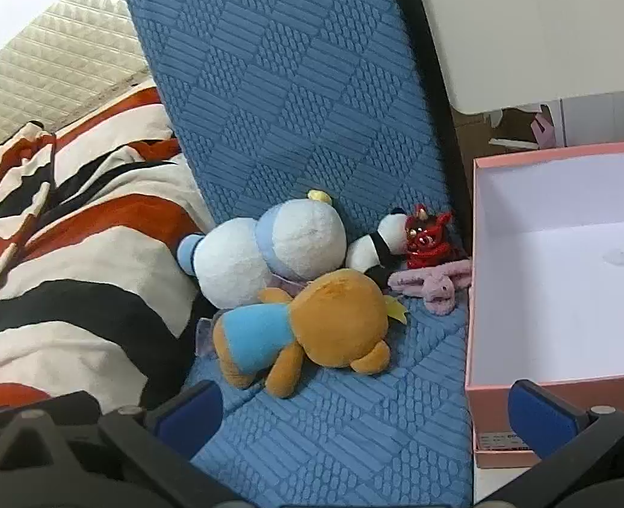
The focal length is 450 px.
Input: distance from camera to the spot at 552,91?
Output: 42 cm
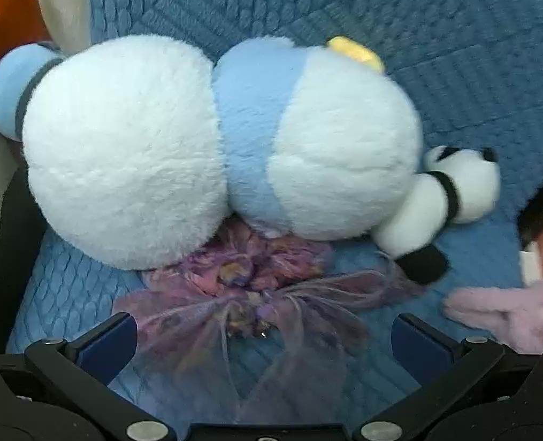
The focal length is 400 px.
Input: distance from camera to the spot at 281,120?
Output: 19 cm
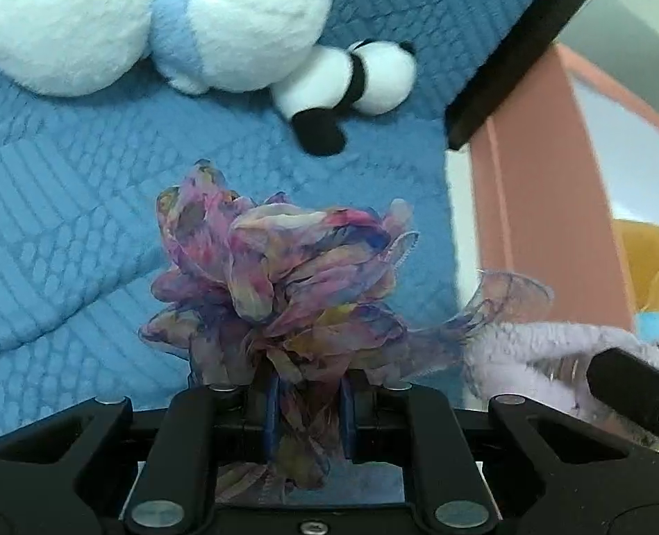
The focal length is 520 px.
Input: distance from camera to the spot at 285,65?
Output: 30 cm
